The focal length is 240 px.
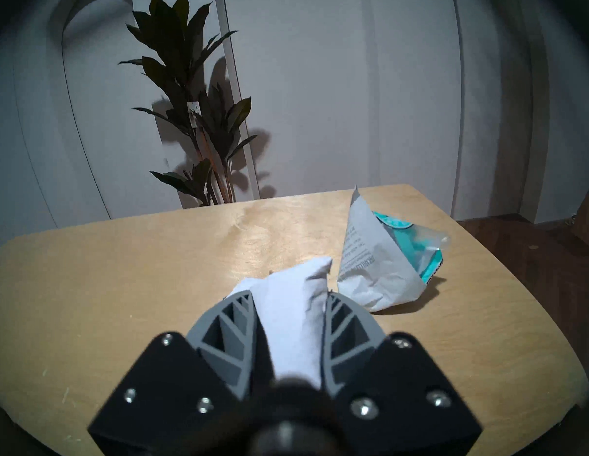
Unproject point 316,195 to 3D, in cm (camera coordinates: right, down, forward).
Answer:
(4.4, -6.4, 46.6)

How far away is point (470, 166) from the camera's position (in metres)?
1.562

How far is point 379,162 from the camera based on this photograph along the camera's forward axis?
1397mm

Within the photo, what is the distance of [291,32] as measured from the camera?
1.239 m

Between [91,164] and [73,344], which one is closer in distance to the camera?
[73,344]

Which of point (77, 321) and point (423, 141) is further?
point (423, 141)

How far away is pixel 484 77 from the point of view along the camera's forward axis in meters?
1.287

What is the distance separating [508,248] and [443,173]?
0.655m

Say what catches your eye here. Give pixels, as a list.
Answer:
- crumpled white paper wad [292, 311]

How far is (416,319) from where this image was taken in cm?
18.7

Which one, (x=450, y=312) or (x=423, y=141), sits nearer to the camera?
(x=450, y=312)

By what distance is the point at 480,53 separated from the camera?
1.220m

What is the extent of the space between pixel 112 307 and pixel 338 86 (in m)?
1.548

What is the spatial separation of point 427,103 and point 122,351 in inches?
63.02

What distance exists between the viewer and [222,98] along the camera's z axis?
1.197 meters

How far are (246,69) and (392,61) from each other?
2.749 feet

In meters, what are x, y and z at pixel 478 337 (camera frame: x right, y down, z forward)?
(0.140, 0.084, 0.159)

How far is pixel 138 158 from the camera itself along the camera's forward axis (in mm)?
1560
